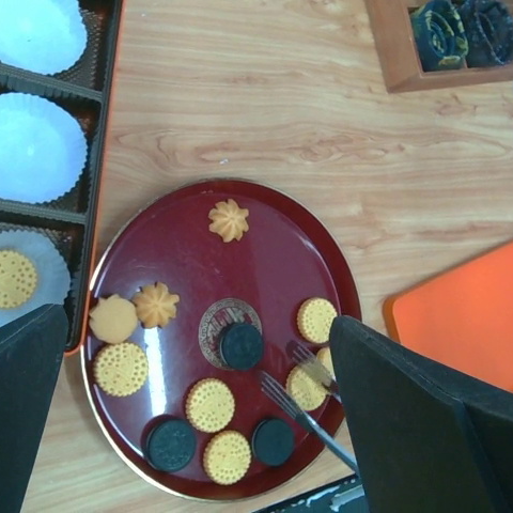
Does the black cookie at (168, 440) fit in 10 cm of space side to side? Write 1 for yes and 0 for no.
1
I'm curious how wide the golden cookie at (228, 453) is. Use centimetres. Leave out the unit.
4.7
how far the black cookie at (168, 440) from the orange tray at (477, 320)
Use centimetres. Leave out the unit.
45.6
